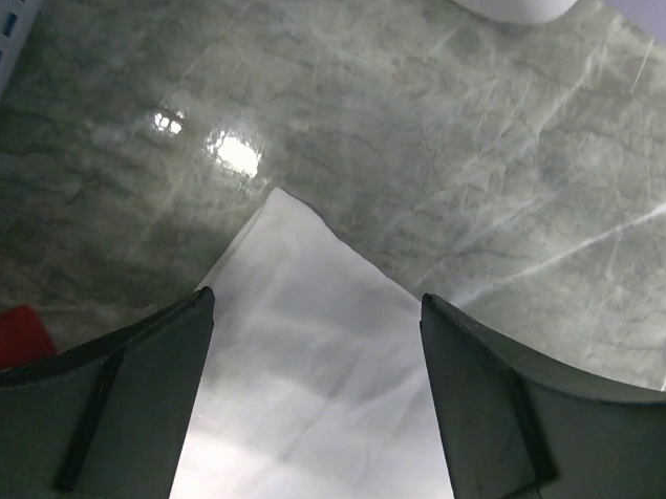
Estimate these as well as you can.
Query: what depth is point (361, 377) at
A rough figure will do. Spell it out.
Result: seventeen centimetres
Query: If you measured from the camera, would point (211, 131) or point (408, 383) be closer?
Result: point (211, 131)
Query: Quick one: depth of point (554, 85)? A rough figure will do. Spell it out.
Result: fifteen centimetres
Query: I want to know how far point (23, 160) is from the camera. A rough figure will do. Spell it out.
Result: fourteen centimetres
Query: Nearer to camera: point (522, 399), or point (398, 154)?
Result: point (522, 399)
